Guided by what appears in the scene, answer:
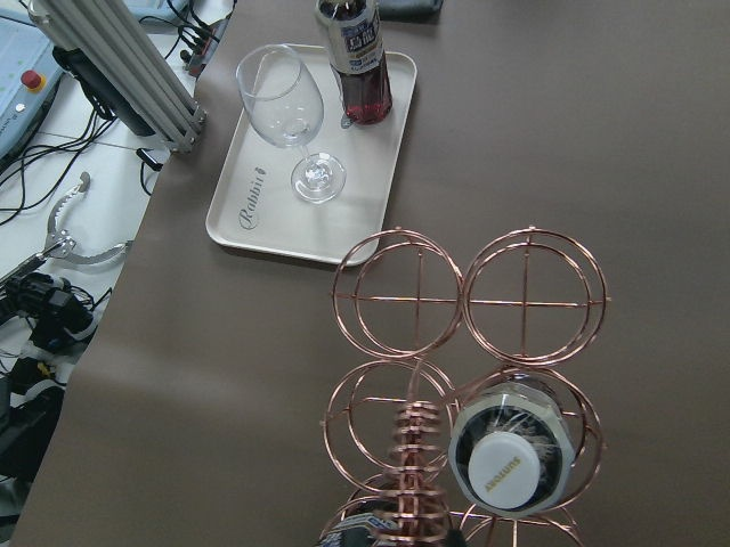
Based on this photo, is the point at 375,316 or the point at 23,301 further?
the point at 23,301

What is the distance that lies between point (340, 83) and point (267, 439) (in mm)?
419

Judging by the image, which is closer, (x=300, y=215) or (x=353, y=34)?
(x=353, y=34)

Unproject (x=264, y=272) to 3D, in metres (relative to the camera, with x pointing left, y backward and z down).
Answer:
(0.122, -0.637, -0.004)

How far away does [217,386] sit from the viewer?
0.598 metres

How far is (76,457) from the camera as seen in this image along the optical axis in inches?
23.44

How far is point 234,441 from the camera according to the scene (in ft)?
1.887

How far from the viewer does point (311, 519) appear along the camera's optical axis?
1.766 feet

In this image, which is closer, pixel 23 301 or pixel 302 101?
pixel 302 101

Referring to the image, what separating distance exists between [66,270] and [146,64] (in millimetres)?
369

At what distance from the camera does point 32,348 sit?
721 mm

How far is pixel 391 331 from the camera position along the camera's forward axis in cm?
59.1

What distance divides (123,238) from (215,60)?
0.296m

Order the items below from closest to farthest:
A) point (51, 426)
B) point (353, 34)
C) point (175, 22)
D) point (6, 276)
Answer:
point (353, 34)
point (51, 426)
point (6, 276)
point (175, 22)

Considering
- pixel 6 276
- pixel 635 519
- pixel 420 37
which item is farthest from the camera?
pixel 6 276

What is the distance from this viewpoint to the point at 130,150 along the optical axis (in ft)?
2.818

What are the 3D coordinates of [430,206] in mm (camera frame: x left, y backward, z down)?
(-78, -635, -84)

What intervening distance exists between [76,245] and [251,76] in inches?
18.69

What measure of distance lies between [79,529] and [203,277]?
0.304 m

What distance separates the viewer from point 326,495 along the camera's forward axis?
21.40 inches

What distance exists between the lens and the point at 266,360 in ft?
1.969

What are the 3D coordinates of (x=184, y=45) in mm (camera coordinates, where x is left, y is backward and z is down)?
(303, -884, -387)

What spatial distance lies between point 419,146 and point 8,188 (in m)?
0.688
